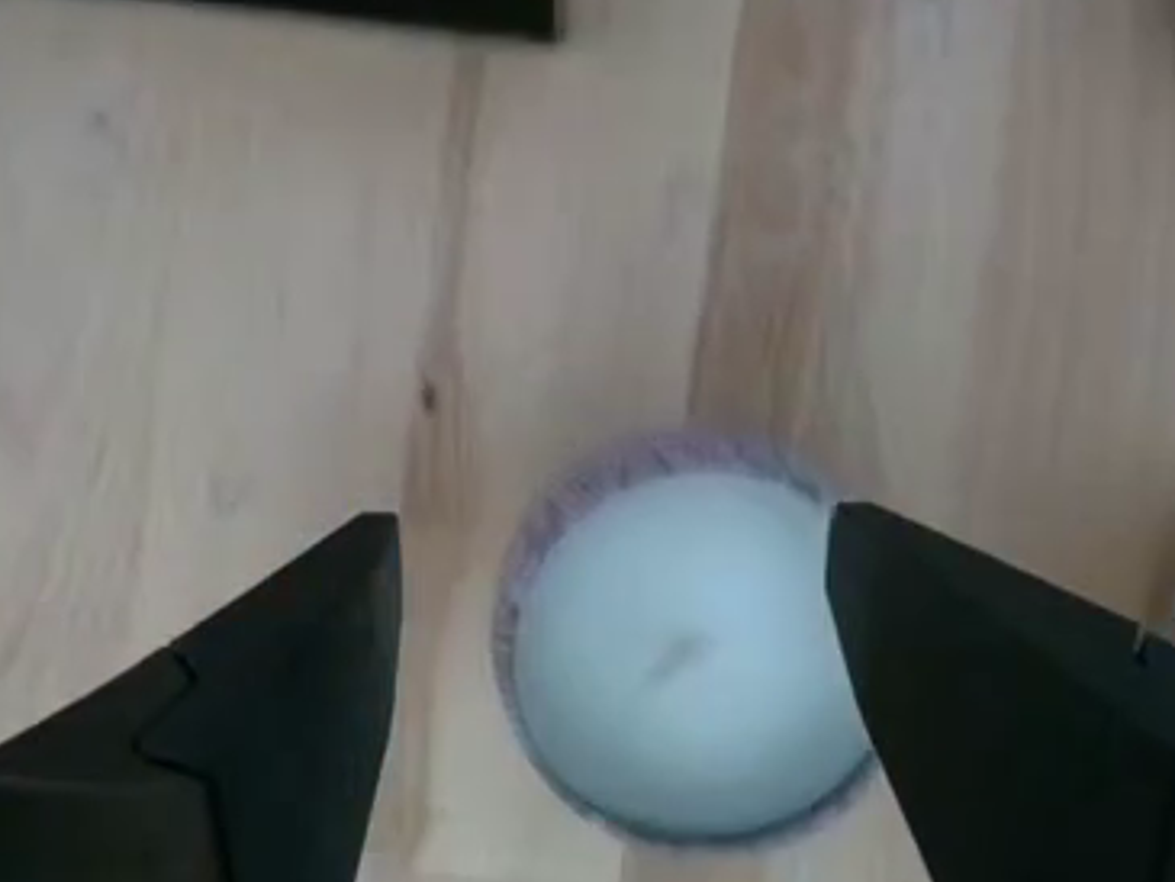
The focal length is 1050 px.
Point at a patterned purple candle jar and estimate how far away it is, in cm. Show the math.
Pixel: (671, 667)
Endpoints: (640, 442), (705, 845)
Apparent size = sqrt((705 - 640)**2 + (845 - 442)**2) = 408 px
Physical size ~ 6.0 cm
Depth = focal length * physical size / apparent size = 1050 * 6.0 / 408 = 15.4 cm
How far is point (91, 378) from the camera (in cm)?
18.9
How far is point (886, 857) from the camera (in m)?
0.186
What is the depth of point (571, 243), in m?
0.182
